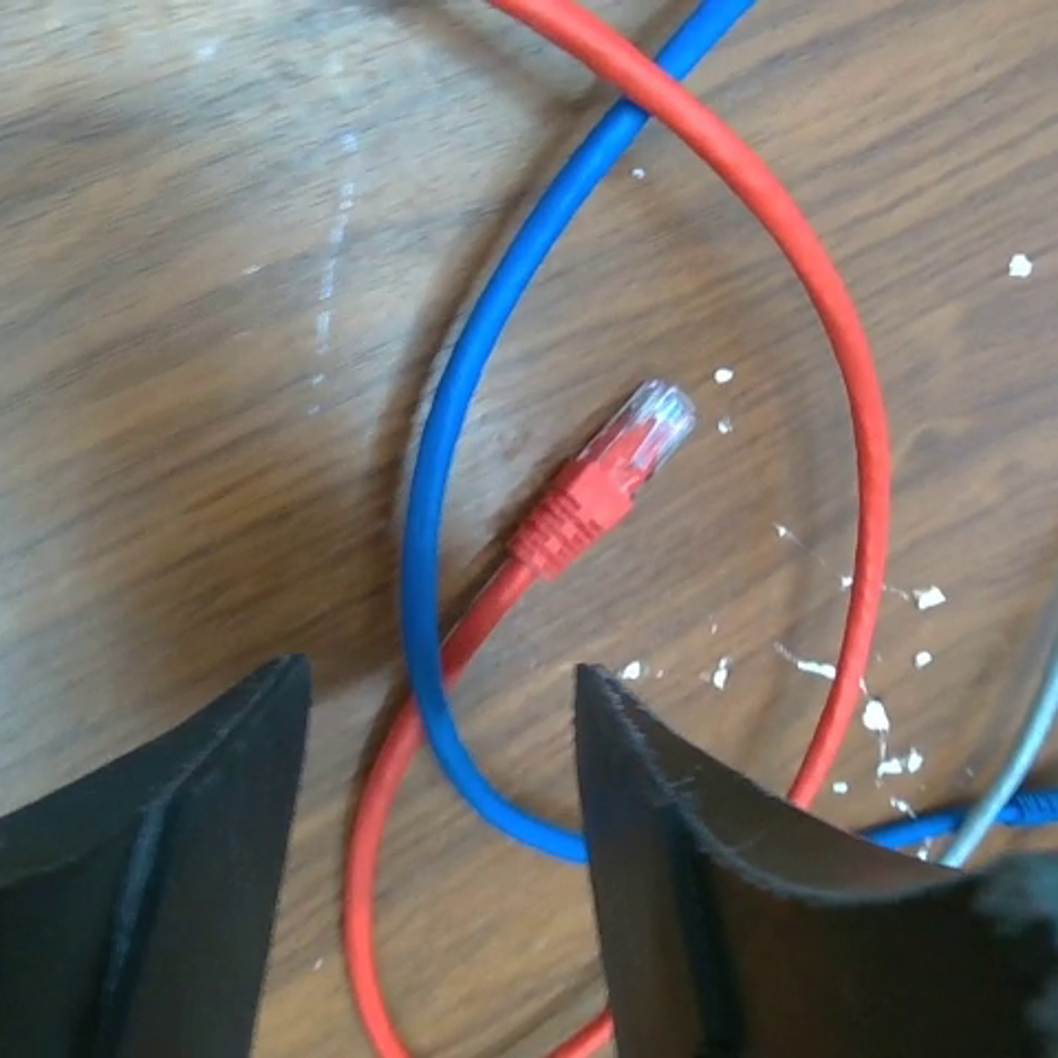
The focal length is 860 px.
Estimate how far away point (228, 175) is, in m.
0.129
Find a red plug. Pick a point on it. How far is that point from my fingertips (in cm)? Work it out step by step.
Where the fingertips would meet: pixel (438, 678), depth ≈ 14.8 cm
Red plug: pixel (587, 501), depth ≈ 16.2 cm
Ahead = object depth - fingertip depth = 16.2 - 14.8 = 1.4 cm
Right of the fingertips ≈ 2.7 cm
Down from the fingertips ≈ -3.1 cm
Total distance = √(ahead² + right² + down²) = √(1.4² + 2.7² + (-3.1)²) = 4.3 cm
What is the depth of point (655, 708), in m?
0.202
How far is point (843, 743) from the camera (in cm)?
23.3
